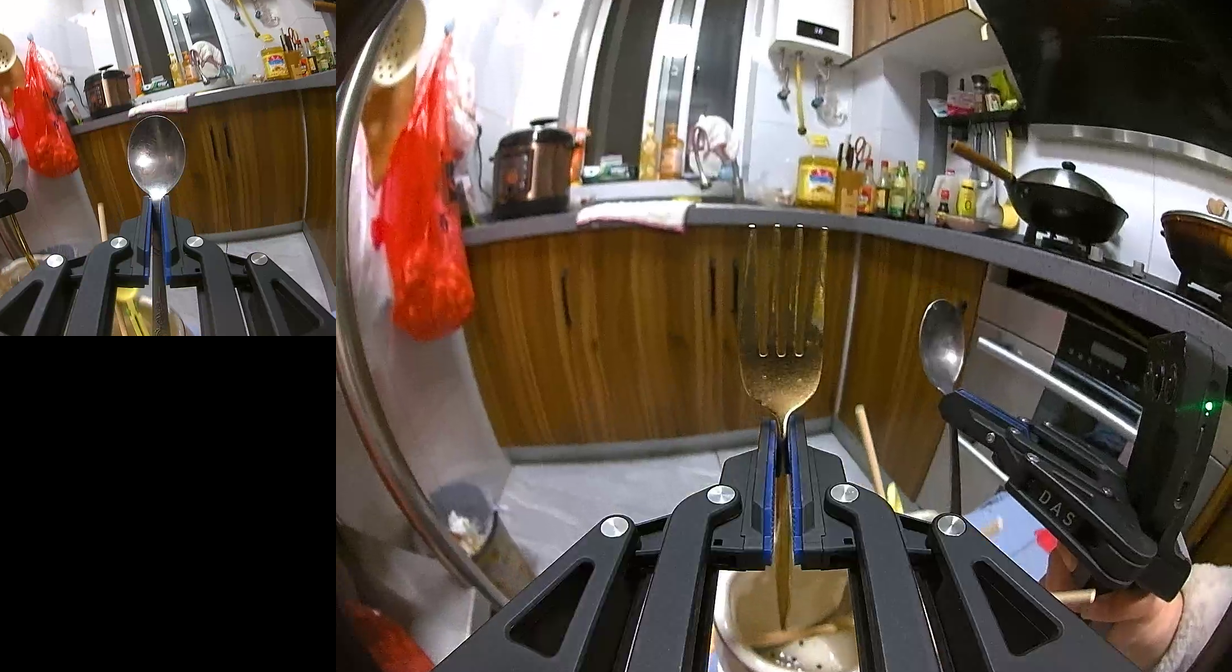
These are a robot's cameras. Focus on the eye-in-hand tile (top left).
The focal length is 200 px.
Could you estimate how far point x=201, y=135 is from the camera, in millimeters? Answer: 884 mm
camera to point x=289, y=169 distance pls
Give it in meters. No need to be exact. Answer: 0.83 m
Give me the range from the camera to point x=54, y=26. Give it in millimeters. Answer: 916 mm
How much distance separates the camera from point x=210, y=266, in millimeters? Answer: 67 mm
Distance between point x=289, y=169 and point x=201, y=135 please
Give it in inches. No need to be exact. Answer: 18 in
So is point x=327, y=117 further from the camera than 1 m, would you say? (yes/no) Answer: no
